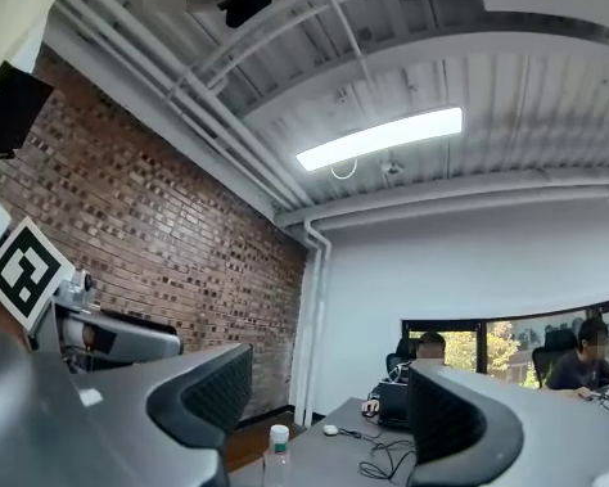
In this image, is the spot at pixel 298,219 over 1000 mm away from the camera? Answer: yes
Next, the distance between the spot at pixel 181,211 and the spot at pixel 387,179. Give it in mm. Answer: 2171 mm
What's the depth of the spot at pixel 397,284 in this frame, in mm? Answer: 2032 mm
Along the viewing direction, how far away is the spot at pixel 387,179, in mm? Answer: 2153 mm
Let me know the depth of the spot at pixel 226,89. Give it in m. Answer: 1.449 m
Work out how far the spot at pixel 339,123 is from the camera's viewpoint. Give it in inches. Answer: 64.5 in
